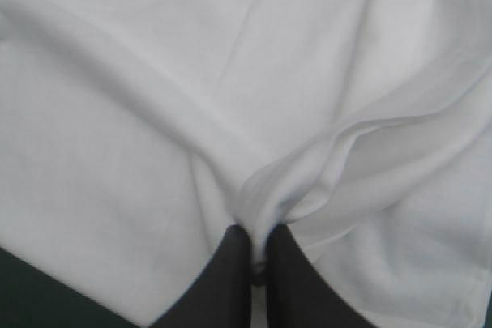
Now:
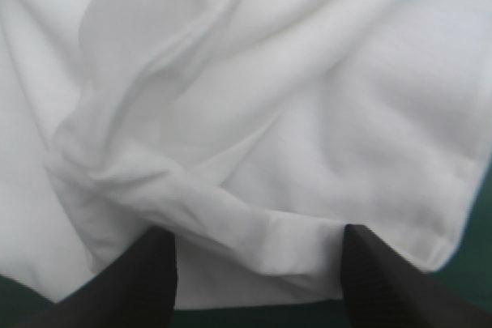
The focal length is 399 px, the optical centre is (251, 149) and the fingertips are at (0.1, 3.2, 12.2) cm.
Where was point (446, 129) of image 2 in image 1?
[466, 250]
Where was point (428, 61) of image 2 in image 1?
[449, 209]
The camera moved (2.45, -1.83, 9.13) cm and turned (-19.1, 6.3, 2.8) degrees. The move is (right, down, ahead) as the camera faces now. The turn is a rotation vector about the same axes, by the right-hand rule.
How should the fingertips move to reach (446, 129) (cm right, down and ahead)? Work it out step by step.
Same point in image 1: (466, 250)
Lens distortion: small
With the camera's turn undone = (466, 250) rotated by (19.1, -6.3, -2.8) degrees = (409, 104)
Disparity in x = 409 - 446 = -37 px
Pixels from centre = 409 - 251 = 158 px
Depth = (focal length * move right - pixels from centre * move ahead) / disparity = (399 * 2.45 - 158 * 9.13) / (-37) = (977.55 - 1442.54) / (-37) = -464.99 / (-37) = 12.6 cm
Right of the camera = (x - centre x) * depth / focal length = (446 - 251) * 12.6 / 399 = 6.2 cm
Down from the camera = (y - centre y) * depth / focal length = (129 - 149) * 12.6 / 399 = -0.6 cm
From the fingertips = (right, down, depth) - fingertips = (6.2, -0.6, 12.6) - (0.1, 3.2, 12.2) = (6.1, -3.8, 0.4) cm
Is that point where the fingertips would close? no
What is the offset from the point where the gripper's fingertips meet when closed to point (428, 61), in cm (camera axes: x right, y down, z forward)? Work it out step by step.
Same point in image 1: (449, 209)
Lens distortion: small, but the parallax is too slight for a reliable depth
Depth ≈ 11.7 cm
Right of the camera = (x - centre x) * depth / focal length = (428 - 251) * 11.7 / 399 = 5.2 cm
Down from the camera = (y - centre y) * depth / focal length = (61 - 149) * 11.7 / 399 = -2.6 cm
From the fingertips = (right, down, depth) - fingertips = (5.2, -2.6, 11.7) - (0.1, 3.2, 12.2) = (5.1, -5.8, -0.5) cm
Is that point where the fingertips would close? no
